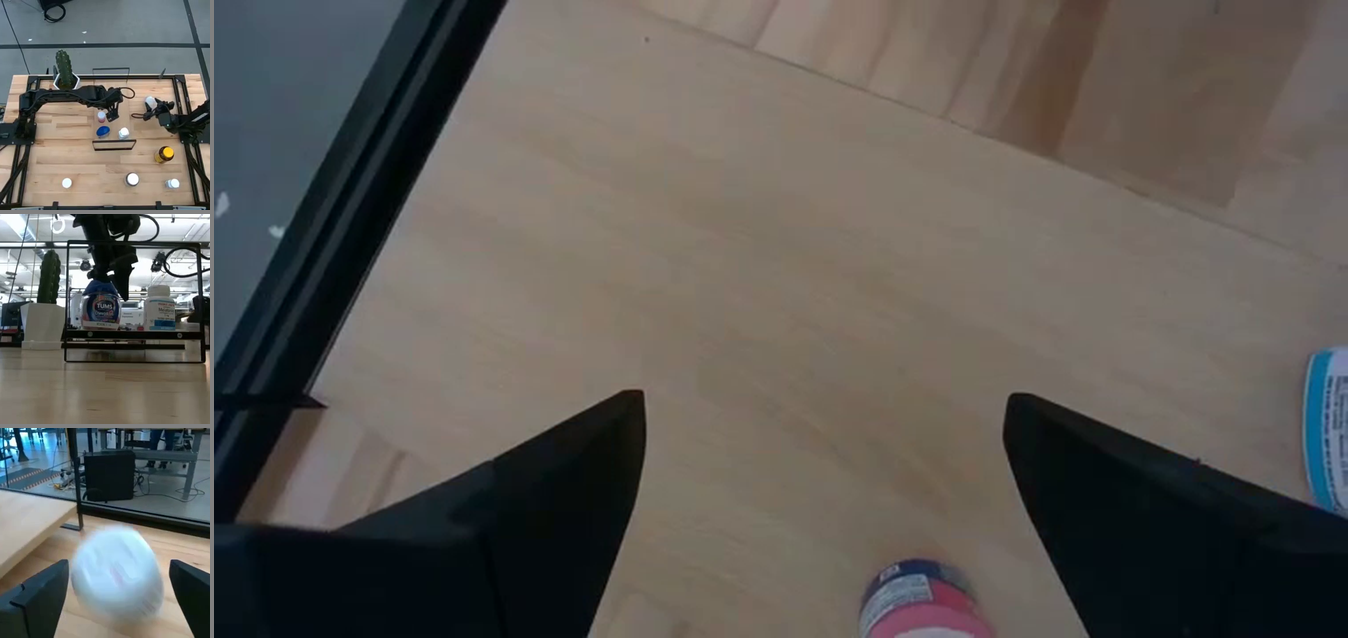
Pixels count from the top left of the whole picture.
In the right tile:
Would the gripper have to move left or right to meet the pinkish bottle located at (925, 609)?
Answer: right
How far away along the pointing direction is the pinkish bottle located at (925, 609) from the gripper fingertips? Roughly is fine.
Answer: about 1 cm
